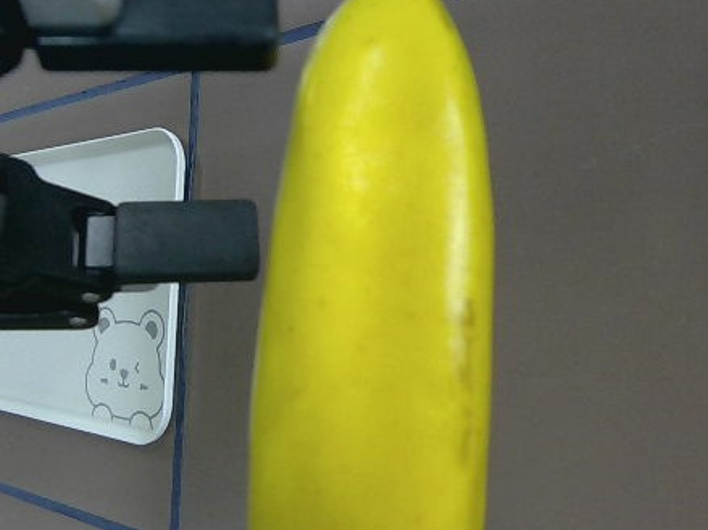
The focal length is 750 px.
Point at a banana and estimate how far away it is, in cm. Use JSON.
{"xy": [371, 390], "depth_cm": 11.7}
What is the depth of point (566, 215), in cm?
41.2
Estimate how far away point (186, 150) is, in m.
0.627
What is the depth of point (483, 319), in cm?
12.2
